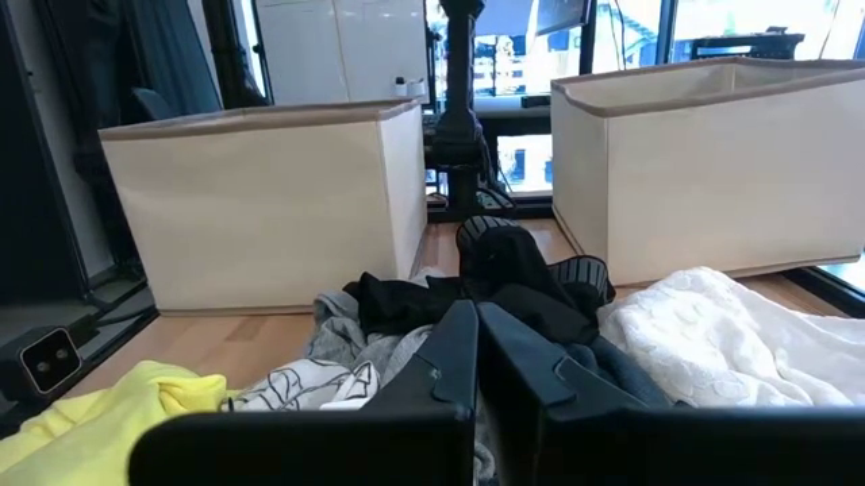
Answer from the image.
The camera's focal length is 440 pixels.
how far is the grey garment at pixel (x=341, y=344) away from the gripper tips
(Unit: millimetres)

About 260 mm from the grey garment at pixel (x=341, y=344).

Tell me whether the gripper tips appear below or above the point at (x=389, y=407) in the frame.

The gripper tips appear above the point at (x=389, y=407) in the frame.

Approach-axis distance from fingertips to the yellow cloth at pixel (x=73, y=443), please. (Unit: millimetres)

90 mm along the approach axis.

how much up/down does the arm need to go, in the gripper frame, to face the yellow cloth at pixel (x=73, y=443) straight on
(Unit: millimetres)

Around 131 mm down, I think.

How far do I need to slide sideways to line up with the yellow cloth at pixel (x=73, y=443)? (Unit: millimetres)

About 213 mm to the left, I think.

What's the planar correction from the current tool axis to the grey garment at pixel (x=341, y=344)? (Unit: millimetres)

To center the grey garment at pixel (x=341, y=344) on the tool axis, the gripper moves 89 mm to the left and 140 mm down.

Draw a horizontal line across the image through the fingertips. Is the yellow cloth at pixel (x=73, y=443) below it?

Yes.

